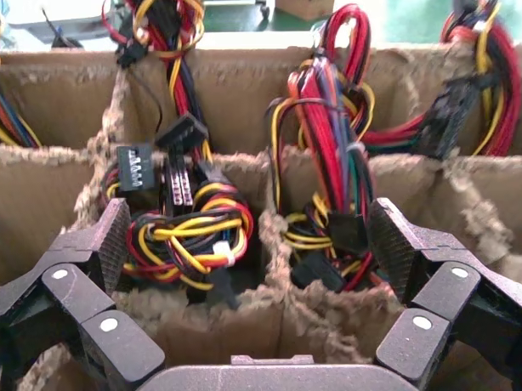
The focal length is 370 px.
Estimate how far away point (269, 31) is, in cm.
253.5
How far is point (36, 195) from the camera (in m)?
0.220
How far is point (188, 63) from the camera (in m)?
0.249
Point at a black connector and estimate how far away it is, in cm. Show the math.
Location: (136, 174)
Edge pixels: (118, 169), (152, 166)
Size in the image = √((152 − 118)² + (169 − 166)²) = 34 px
Physical size ≈ 1.6 cm
Depth = focal length × physical size ÷ size in the image = 370 × 1.6 ÷ 34 = 17.4 cm
